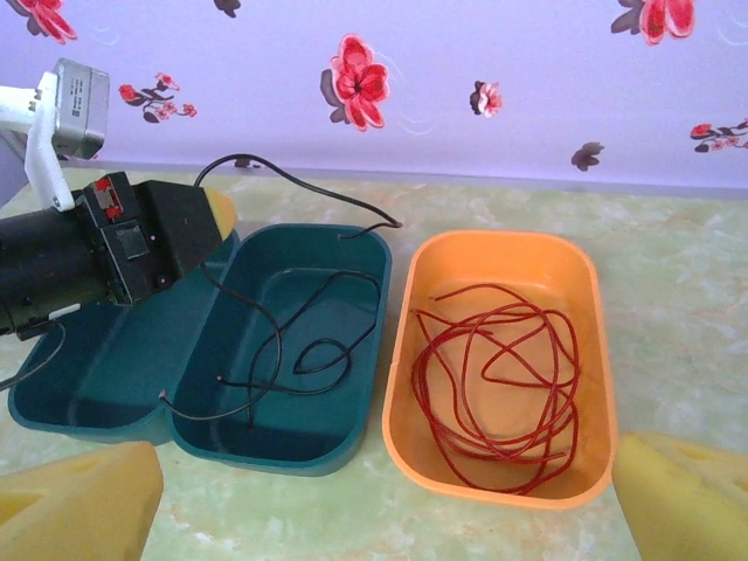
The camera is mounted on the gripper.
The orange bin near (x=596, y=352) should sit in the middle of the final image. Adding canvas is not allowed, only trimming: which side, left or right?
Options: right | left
left

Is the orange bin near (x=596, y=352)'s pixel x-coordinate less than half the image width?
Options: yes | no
no

